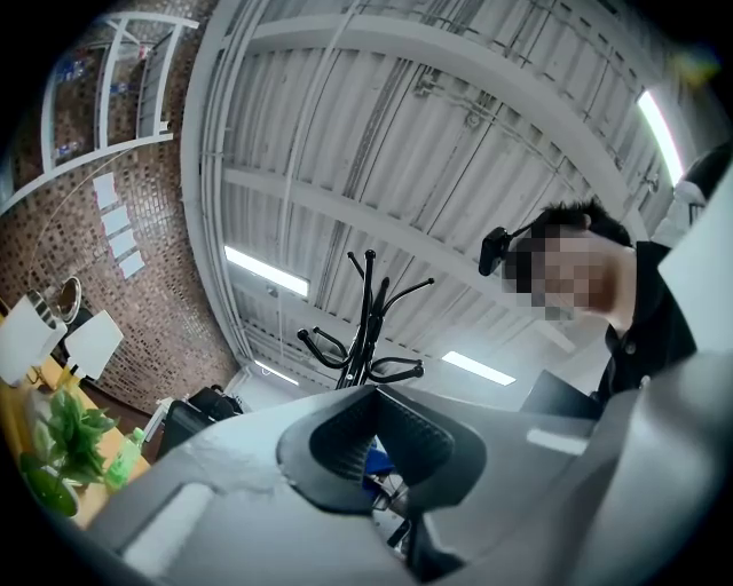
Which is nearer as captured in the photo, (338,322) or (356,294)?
(356,294)

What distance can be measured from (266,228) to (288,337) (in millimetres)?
2299

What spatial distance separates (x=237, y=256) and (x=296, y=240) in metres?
0.73

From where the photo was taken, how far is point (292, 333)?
10.834ft

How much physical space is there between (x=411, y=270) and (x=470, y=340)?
1451 millimetres

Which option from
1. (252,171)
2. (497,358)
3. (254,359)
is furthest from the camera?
(254,359)

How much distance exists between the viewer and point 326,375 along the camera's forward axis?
3.49 meters

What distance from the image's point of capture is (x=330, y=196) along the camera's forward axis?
1469 millimetres

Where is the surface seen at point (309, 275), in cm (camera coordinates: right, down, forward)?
(-91.6, -32.9, 232.3)

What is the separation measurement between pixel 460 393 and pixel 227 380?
5.87 m

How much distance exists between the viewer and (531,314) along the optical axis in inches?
61.95

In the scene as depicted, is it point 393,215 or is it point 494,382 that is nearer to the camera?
point 393,215

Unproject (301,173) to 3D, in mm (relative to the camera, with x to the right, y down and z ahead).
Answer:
(-785, -1347, 1529)

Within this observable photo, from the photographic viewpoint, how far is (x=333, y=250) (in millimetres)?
2011

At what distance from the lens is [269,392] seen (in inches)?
151.12

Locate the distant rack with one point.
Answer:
(367, 327)

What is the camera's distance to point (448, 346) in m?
2.55

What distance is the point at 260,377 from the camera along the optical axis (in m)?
3.98
